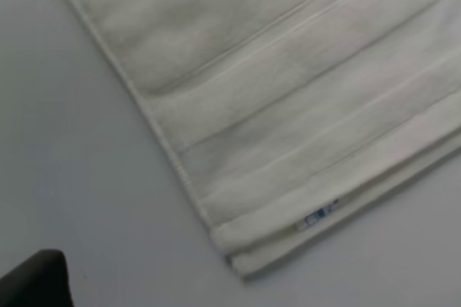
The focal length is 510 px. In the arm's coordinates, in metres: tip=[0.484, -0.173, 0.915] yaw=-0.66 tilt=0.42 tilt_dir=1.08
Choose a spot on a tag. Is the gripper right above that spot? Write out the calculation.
Tag: at (318, 217)
Going straight down, the gripper lands at: (271, 190)
Gap right in the picture ≈ 0.026 m
Gap up in the picture ≈ -0.014 m
Picture right, in the arm's axes = (cos(yaw), sin(yaw)) = (cos(-0.66), sin(-0.66)) = (0.790, -0.613)
Picture up, in the arm's axes = (-sin(yaw), cos(yaw)) = (0.613, 0.790)
Move = gap right × picture right + gap up × picture up = 0.026 × (0.790, -0.613) + (-0.014) × (0.613, 0.790) = (0.012, -0.027) m
New position = tip + move = (0.484, -0.173) + (0.012, -0.027) = (0.496, -0.200) m
Length of the move = √(0.012² + (-0.027)²) = 0.030 m
Lined up (within 0.02 m)? 0.030 ≥ 0.02, so no
